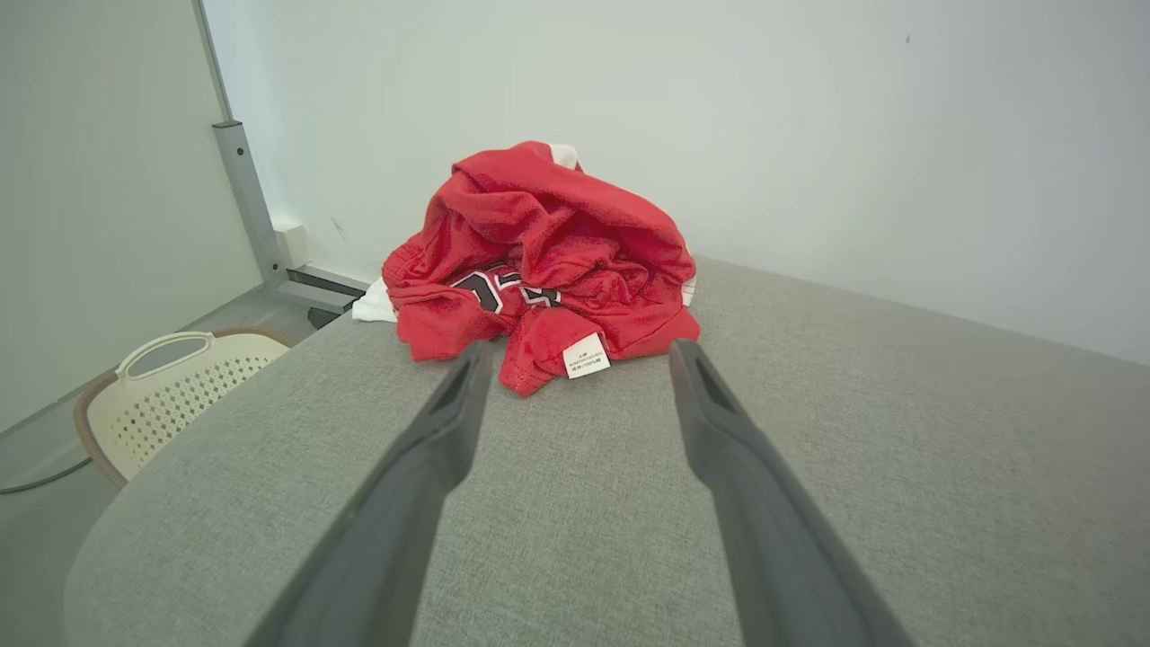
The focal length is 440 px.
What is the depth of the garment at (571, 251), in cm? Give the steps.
Actual size ≈ 19.9 cm
Edges: (395, 306), (672, 221)
Apparent size = √((672 - 395)² + (306 - 221)²) = 290 px
Depth = focal length · actual size / apparent size = 440 · 19.9 / 290 = 30.2 cm
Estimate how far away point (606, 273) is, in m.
0.301
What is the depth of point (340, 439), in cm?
25.1
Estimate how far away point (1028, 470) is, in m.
0.251
